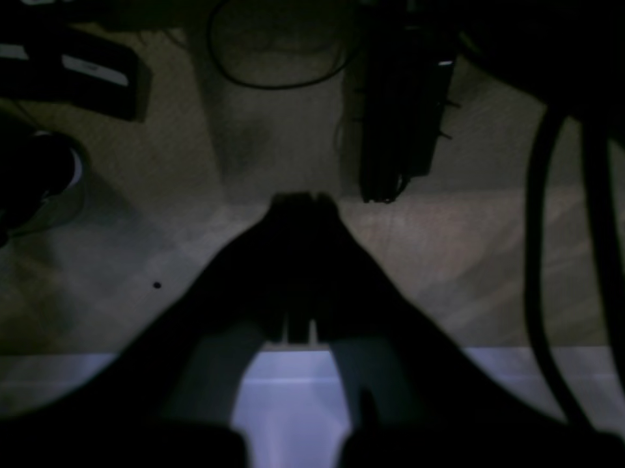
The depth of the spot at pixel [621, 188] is 79.3 centimeters.
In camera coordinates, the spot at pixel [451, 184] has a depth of 75.3 centimeters.
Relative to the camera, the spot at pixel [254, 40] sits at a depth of 53.3 centimeters.
